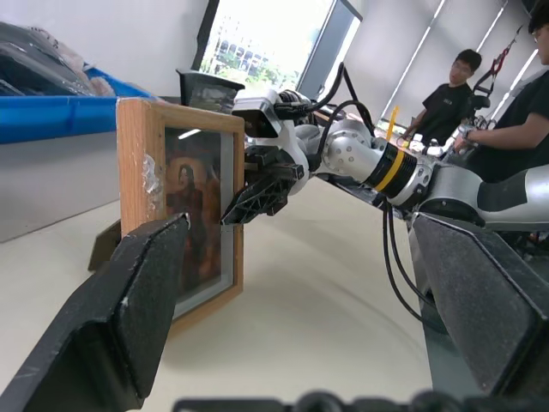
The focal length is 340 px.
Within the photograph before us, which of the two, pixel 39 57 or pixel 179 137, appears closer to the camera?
pixel 179 137

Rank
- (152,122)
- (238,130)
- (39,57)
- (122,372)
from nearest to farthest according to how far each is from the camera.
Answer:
(122,372)
(152,122)
(238,130)
(39,57)

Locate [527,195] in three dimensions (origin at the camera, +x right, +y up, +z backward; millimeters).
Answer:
(249, 12, -329)

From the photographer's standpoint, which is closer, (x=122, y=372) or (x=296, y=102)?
(x=122, y=372)

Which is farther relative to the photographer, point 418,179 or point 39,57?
point 39,57

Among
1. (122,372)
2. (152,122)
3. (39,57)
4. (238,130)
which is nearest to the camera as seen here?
(122,372)

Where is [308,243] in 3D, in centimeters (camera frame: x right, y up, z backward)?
(4.9, -5.2, -49.1)

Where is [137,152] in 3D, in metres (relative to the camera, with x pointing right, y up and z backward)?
(-0.080, 0.032, -0.197)

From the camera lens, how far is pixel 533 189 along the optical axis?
12.87 inches

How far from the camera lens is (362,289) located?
0.434 meters

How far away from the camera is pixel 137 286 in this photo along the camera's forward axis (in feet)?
0.220

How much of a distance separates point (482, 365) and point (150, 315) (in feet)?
0.236

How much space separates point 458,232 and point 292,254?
1.213 ft

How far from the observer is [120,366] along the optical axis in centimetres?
6.4

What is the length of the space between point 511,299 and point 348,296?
0.360m

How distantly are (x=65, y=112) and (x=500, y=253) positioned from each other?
596 mm

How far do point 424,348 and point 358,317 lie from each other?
3.10 inches

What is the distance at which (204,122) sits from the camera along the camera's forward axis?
0.249 m

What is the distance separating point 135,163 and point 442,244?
171mm

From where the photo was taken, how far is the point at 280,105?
1.046 ft

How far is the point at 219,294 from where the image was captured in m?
0.291

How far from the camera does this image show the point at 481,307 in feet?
0.235

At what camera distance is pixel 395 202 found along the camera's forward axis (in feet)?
1.308
